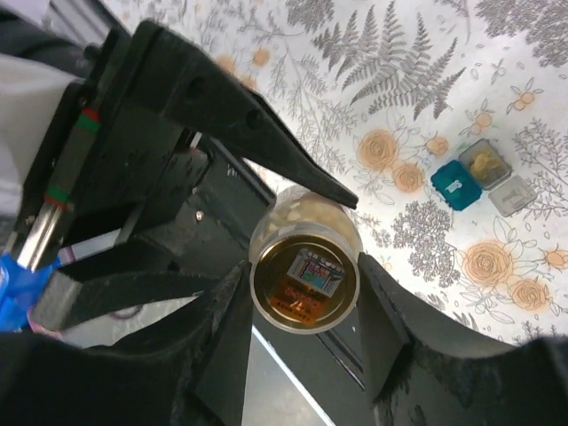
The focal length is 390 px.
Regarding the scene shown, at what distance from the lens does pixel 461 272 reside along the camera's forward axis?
345 millimetres

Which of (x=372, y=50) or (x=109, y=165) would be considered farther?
(x=372, y=50)

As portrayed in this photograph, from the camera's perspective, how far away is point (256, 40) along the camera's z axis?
438 millimetres

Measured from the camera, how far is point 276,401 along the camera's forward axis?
45.9 cm

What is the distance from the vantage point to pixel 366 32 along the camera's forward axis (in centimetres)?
37.4

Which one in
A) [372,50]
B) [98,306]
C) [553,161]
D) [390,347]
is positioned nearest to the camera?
[390,347]

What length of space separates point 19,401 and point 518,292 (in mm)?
371

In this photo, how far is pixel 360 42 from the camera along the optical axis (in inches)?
14.84

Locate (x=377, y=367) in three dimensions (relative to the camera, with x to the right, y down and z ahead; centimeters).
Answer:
(2.6, 4.3, 10.3)

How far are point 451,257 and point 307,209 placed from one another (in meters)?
0.24

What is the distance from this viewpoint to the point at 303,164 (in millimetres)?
165

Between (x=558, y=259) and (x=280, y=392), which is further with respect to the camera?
(x=280, y=392)

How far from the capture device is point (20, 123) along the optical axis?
0.337 feet

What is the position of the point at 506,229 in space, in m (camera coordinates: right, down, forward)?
(0.195, 0.014, 0.323)

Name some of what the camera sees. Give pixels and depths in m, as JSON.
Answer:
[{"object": "grey cube box", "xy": [488, 164], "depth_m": 0.304}, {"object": "teal cube box", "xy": [455, 185], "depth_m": 0.321}]

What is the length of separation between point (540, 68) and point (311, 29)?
22.1 cm

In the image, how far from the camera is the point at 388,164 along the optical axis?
372 mm

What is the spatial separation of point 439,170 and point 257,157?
229 millimetres
